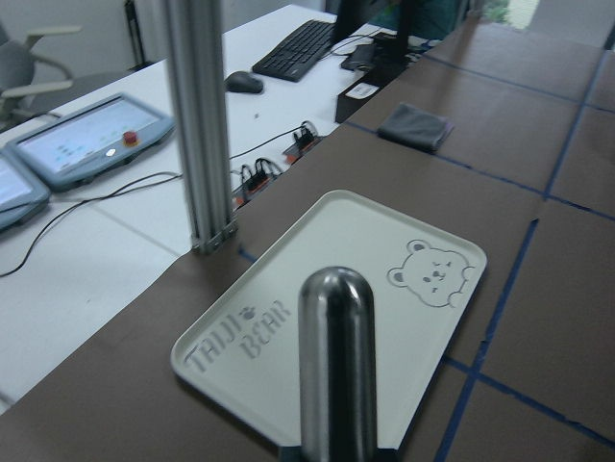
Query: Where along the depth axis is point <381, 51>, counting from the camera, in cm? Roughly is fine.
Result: Looks like 136 cm.
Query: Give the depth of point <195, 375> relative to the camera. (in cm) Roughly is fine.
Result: It's 50 cm away.
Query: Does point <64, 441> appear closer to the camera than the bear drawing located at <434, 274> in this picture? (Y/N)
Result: Y.
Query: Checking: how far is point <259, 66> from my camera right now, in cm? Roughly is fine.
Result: Looks like 129 cm.
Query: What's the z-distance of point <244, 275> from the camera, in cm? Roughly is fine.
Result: Somewhere near 59 cm.
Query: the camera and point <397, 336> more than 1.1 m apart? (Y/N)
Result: N.
